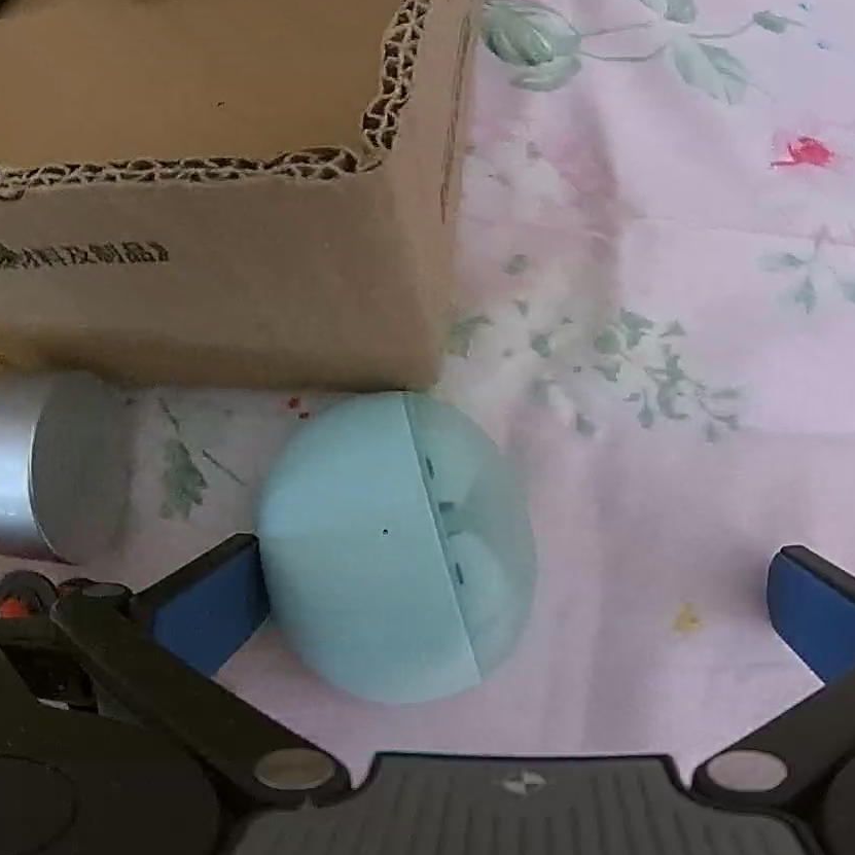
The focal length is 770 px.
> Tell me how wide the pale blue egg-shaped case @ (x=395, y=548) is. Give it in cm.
Approx. 4.6 centimetres.
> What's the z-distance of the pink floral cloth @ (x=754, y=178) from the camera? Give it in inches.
Approx. 7.4 inches.
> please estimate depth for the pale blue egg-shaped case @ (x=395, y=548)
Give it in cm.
Approx. 11.5 centimetres.
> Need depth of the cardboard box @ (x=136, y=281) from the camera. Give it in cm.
Approx. 11.1 centimetres.
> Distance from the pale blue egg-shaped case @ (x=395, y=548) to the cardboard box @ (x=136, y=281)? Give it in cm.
Approx. 5.9 centimetres.
